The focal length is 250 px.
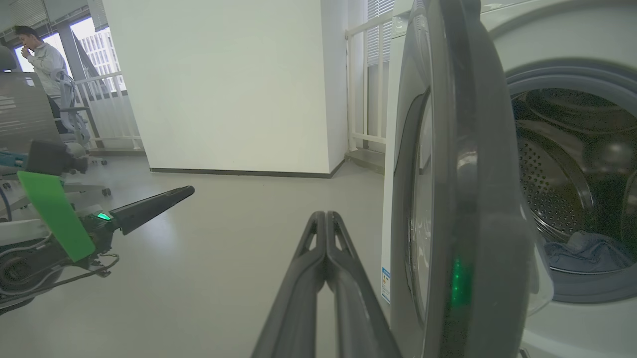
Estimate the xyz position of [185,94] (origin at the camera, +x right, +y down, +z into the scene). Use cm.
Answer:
(-111.7, -72.6, 204.0)

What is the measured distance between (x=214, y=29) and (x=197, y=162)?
3.809 ft

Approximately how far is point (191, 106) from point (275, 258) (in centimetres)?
172.3

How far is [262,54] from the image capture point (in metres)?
1.575

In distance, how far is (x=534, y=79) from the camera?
302 millimetres

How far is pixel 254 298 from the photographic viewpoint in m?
0.765

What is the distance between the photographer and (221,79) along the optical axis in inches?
74.14

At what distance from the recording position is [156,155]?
2.360 m

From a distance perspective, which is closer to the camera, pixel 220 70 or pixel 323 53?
pixel 323 53

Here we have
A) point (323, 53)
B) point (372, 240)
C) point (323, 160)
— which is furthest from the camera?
point (323, 160)

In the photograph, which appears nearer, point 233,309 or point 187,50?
point 233,309

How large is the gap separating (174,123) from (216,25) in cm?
96.4

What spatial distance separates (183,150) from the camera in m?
2.291

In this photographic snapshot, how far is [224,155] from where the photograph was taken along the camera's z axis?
2147mm

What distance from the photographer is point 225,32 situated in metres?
1.704

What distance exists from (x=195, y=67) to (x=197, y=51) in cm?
11.8

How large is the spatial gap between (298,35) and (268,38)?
0.645 feet

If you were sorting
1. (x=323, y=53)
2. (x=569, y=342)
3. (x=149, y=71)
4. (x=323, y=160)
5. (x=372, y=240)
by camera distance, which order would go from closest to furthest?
1. (x=569, y=342)
2. (x=372, y=240)
3. (x=323, y=53)
4. (x=323, y=160)
5. (x=149, y=71)

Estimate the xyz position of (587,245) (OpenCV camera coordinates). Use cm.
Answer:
(48.9, 12.0, 41.2)

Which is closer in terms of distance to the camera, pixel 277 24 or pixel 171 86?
pixel 277 24

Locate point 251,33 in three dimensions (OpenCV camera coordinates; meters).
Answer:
(-0.451, -0.998, 1.633)

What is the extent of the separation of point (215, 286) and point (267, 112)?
1.200 meters

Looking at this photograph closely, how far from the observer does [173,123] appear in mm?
2192
